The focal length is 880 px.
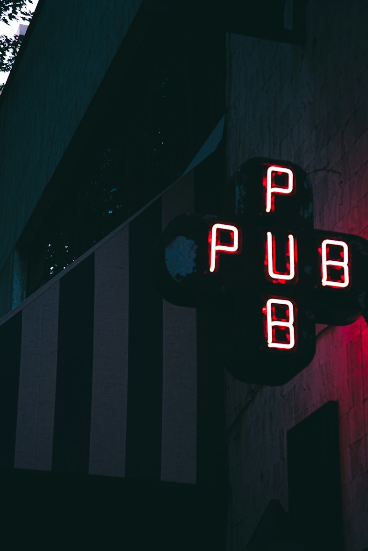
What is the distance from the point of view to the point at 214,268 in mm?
5051

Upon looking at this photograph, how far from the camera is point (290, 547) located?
5.68 metres

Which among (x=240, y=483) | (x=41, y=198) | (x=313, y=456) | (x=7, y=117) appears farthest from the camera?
(x=7, y=117)

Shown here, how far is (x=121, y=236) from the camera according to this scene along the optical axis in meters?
8.14

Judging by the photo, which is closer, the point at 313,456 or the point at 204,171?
the point at 313,456

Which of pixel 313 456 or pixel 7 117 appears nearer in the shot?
pixel 313 456

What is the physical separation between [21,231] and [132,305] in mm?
5938

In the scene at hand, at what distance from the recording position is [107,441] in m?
7.36

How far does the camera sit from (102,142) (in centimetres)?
1172

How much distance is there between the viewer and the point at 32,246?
13753mm

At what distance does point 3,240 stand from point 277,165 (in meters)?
9.70

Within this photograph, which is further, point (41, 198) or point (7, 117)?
point (7, 117)

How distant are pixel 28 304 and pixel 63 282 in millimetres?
430

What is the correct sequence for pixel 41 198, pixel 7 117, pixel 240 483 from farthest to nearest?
1. pixel 7 117
2. pixel 41 198
3. pixel 240 483

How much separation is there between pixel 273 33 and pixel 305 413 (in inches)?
117

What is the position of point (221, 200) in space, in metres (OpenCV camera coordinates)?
(0.24, -0.47, 5.52)

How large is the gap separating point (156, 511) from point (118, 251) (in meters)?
2.47

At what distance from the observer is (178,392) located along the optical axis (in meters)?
7.84

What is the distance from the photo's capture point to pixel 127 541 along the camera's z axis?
26.3 feet

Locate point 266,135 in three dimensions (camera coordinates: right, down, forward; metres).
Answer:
(0.73, -1.24, 7.80)

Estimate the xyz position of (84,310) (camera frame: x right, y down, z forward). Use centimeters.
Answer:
(-88, 31, 772)

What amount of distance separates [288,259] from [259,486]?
2870 millimetres

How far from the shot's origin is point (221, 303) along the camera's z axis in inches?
202
